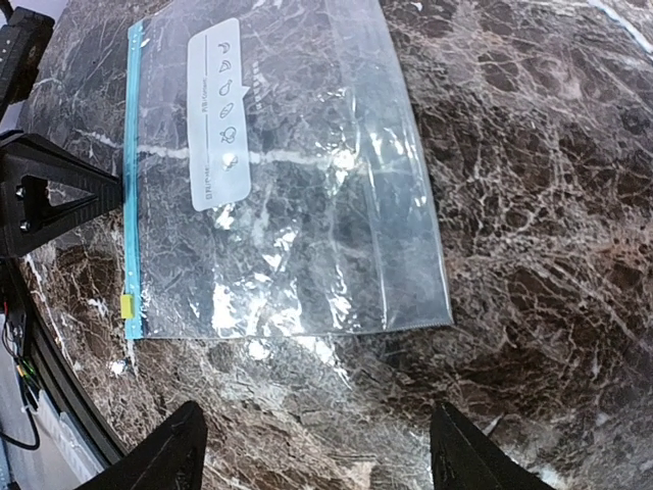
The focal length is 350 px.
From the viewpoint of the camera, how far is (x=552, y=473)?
0.306 ft

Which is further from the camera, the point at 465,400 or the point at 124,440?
the point at 124,440

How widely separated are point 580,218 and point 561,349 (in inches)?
1.80

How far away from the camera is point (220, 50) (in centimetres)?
17.0

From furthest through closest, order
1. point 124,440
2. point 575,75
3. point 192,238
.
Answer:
point 124,440 → point 192,238 → point 575,75

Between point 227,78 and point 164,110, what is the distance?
5.0 cm

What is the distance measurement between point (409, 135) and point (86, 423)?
12.52 inches

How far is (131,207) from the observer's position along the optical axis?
0.195 m

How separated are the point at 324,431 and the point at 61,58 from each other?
1.474ft

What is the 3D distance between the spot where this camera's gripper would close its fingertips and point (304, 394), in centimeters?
4.8

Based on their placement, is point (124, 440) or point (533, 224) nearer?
point (533, 224)

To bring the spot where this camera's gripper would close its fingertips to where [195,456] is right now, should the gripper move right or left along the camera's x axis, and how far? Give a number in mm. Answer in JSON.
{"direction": "left", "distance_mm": 35}

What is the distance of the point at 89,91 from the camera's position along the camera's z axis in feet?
0.786

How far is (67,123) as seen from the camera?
25.5cm

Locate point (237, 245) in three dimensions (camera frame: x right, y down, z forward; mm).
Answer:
(-37, 0, 157)

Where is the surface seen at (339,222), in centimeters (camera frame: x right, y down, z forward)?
(0.9, -0.9, 13.6)

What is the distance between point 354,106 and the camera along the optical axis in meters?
0.135

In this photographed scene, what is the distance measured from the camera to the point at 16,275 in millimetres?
298

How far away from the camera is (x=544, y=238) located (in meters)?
0.103

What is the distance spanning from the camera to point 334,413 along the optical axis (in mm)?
134

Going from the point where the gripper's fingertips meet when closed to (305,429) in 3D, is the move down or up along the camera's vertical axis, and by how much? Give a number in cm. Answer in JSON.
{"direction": "down", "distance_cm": 2.8}

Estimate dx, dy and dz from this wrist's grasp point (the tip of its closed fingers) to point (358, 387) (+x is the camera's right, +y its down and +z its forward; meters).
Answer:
(0.016, 0.004, 0.036)

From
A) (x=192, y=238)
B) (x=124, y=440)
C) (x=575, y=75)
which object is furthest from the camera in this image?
(x=124, y=440)

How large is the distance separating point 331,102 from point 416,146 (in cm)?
4.2

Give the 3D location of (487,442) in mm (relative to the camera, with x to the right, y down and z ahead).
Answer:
(41, 47, 68)

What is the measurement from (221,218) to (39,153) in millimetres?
122
